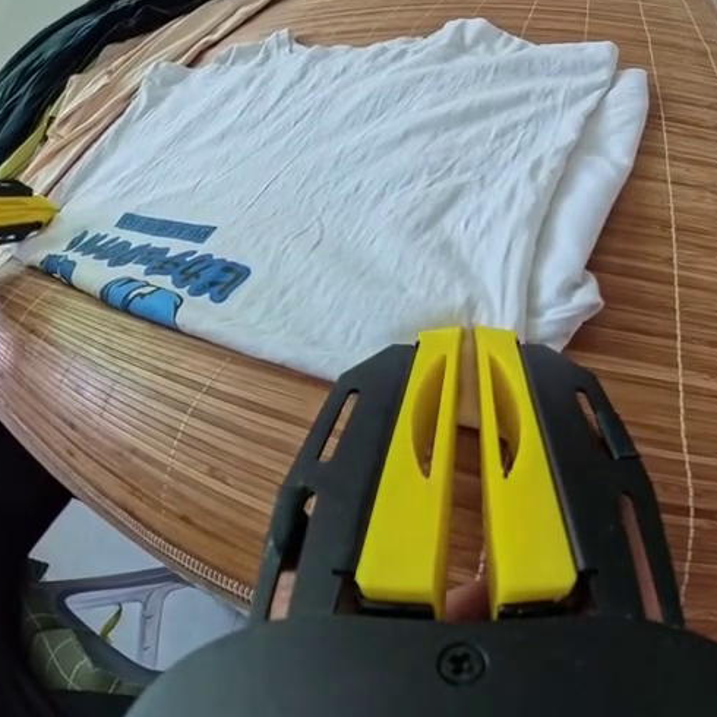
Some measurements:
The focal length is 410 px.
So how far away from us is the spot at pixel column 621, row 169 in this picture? approximately 29.7cm
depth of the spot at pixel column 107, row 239 approximately 47.0cm
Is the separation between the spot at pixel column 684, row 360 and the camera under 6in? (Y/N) N
